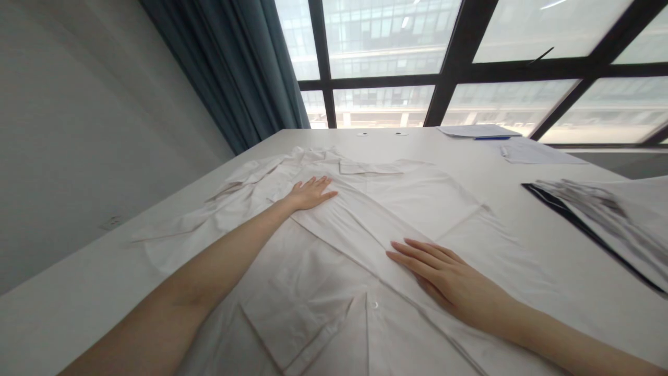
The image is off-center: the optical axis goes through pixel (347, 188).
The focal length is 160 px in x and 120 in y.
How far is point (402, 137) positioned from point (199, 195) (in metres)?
0.813

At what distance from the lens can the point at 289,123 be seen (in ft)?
3.815

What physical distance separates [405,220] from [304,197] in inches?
8.74

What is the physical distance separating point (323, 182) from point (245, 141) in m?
1.187

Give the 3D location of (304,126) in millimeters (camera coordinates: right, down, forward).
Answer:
(-318, -605, 1207)

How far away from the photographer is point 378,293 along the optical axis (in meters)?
0.222

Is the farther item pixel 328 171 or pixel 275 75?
pixel 275 75

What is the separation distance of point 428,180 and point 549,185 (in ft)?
0.832

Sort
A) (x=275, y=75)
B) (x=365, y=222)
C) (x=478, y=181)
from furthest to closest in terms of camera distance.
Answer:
(x=275, y=75), (x=478, y=181), (x=365, y=222)

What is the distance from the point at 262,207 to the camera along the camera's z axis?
0.367m

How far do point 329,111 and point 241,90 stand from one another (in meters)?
0.576

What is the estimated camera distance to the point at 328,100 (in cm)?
119.2

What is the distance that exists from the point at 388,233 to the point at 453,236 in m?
0.114

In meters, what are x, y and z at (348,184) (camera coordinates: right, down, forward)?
(0.003, -0.013, 0.446)

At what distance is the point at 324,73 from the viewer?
42.48 inches

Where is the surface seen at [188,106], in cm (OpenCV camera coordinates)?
(-98.7, -67.5, 101.1)

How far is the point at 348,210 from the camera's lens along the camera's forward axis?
356 mm

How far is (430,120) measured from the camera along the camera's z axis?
1224mm

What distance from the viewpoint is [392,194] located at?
39.7 centimetres

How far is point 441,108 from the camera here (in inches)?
45.65

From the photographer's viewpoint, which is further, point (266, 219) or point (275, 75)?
point (275, 75)

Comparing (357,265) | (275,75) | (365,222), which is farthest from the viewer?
(275,75)
